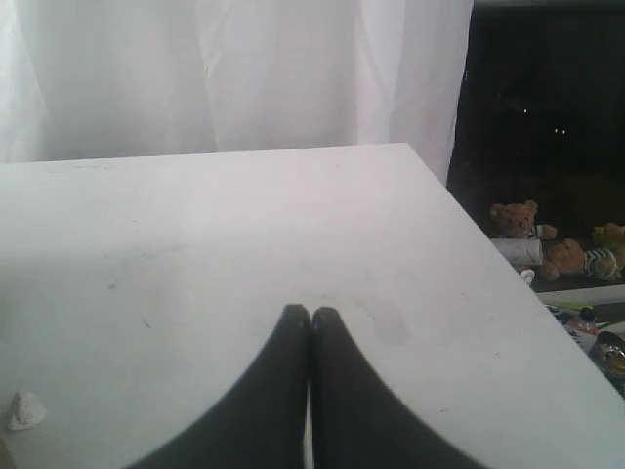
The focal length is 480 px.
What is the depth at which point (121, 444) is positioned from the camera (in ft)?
1.015

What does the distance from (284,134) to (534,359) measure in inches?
21.31

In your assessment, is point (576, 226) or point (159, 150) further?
point (576, 226)

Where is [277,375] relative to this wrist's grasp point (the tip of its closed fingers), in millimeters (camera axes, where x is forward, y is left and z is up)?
(-36, 5, 4)

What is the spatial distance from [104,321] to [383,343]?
9.15 inches

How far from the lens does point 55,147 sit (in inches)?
29.45

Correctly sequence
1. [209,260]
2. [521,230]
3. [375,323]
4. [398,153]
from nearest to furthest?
[375,323] < [209,260] < [398,153] < [521,230]

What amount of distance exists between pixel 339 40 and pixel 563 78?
128.4 cm

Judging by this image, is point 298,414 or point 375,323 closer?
point 298,414

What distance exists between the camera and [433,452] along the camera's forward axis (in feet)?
0.209

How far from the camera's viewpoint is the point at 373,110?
801 mm

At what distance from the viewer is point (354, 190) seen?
611 mm

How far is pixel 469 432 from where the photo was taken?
312 millimetres

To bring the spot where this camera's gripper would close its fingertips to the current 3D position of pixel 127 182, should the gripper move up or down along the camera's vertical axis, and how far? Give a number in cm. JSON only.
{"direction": "up", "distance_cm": 7.3}

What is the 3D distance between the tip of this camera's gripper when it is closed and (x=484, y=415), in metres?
0.255

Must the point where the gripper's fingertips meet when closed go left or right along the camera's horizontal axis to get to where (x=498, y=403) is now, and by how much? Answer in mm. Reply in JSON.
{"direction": "right", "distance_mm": 129}

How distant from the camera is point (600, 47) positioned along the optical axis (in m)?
1.647

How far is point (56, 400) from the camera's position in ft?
1.111

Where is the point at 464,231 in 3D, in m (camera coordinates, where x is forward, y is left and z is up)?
(0.523, -0.166, -0.020)

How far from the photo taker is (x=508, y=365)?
36.0cm

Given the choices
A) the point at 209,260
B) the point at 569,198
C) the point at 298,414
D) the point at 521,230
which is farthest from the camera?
the point at 569,198

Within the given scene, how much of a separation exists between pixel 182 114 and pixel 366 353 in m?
0.528

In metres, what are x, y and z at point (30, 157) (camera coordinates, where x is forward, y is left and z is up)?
(0.750, 0.433, 0.085)

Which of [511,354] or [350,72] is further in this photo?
[350,72]

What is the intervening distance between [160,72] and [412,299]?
0.520 metres

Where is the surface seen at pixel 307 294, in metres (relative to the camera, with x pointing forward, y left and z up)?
(0.434, 0.004, -0.074)

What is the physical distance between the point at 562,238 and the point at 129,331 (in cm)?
149.7
